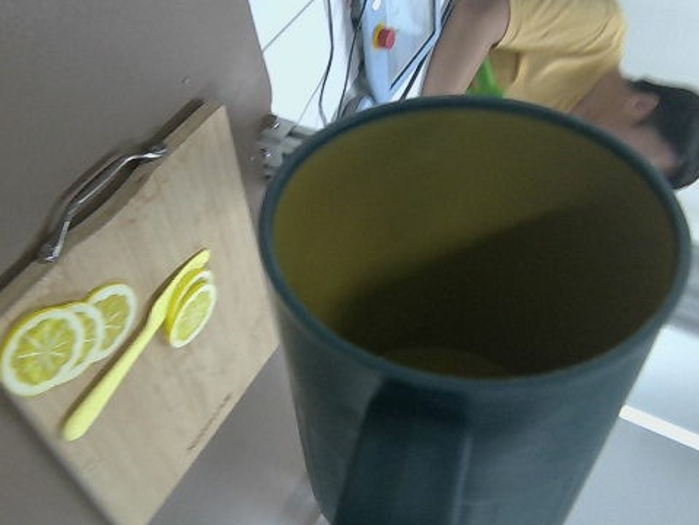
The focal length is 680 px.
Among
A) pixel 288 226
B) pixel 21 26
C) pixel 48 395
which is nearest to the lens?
pixel 288 226

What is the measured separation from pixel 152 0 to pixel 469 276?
331 millimetres

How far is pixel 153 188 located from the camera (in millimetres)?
447

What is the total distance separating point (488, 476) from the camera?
115 millimetres

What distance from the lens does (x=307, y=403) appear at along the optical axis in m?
0.130

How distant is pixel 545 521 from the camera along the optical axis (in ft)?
0.442

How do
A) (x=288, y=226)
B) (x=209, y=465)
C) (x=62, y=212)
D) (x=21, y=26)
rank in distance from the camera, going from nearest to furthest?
(x=288, y=226), (x=21, y=26), (x=62, y=212), (x=209, y=465)

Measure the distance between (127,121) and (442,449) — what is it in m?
0.378

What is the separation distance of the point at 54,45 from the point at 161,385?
261 mm

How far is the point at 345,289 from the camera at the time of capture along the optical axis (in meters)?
0.173

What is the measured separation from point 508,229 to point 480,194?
1.1cm

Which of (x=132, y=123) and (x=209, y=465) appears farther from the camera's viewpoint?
(x=209, y=465)

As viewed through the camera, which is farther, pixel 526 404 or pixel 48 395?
pixel 48 395

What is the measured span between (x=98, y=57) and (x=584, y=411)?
0.366m

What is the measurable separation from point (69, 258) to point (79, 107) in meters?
0.090

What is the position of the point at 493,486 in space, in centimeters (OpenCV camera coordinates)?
(2.4, 3.8, 11.7)

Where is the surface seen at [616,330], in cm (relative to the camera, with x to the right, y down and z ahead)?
(5.6, 1.4, 14.5)

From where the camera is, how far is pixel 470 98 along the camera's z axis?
148 mm

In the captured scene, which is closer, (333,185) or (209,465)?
(333,185)

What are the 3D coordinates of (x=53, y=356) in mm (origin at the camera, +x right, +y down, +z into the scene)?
(-177, 56, 404)

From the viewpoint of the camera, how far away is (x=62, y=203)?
0.397 meters

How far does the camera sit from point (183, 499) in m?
0.611

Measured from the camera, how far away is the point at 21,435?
16.45 inches
